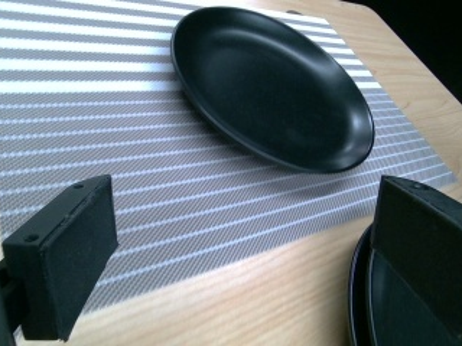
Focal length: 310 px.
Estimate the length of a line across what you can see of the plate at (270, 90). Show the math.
Actual size ≈ 20.4 cm
Opposite edges: (175, 30), (369, 149)
Apparent size = √((369 - 175)² + (149 - 30)²) = 228 px
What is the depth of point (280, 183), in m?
0.257
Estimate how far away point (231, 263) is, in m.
0.202
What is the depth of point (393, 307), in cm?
21.1
